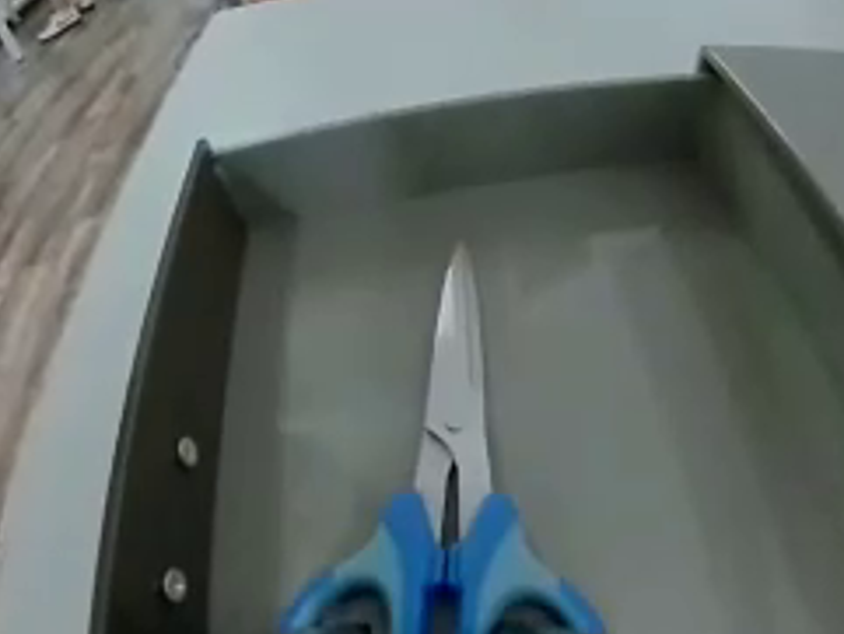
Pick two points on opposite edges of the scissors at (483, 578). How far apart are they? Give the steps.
True size ≈ 5.4 cm
Opposite edges: (371, 540), (599, 618)
Apparent size = sqrt((599 - 371)^2 + (618 - 540)^2) = 241 px
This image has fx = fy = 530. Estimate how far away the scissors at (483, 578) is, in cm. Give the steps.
Depth = focal length * true size / apparent size = 530 * 5.4 / 241 = 11.9 cm
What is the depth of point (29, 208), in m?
1.604
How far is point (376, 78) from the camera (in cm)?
24.7
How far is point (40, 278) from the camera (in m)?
1.360
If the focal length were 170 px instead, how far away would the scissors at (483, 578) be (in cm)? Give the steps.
Depth = focal length * true size / apparent size = 170 * 5.4 / 241 = 3.8 cm
